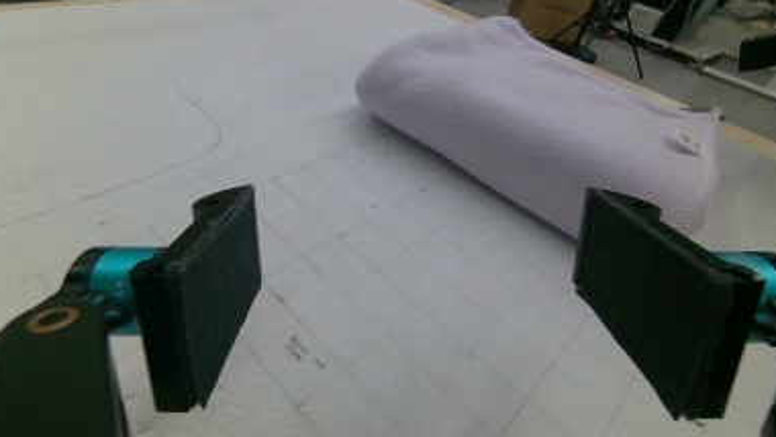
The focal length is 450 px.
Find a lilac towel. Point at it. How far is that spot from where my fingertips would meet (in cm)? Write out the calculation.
Where the fingertips would meet: pixel (411, 221), depth ≈ 11.4 cm
Lilac towel: pixel (552, 133), depth ≈ 21.2 cm
Ahead = object depth - fingertip depth = 21.2 - 11.4 = 9.8 cm
Right of the fingertips ≈ 7.6 cm
Down from the fingertips ≈ -3.5 cm
Distance = sqrt(ahead^2 + right^2 + down^2) = sqrt(9.8^2 + 7.6^2 + (-3.5)^2) = 12.9 cm
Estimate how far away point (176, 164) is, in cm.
21.4
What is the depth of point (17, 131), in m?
0.21
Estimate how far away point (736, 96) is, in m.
2.45
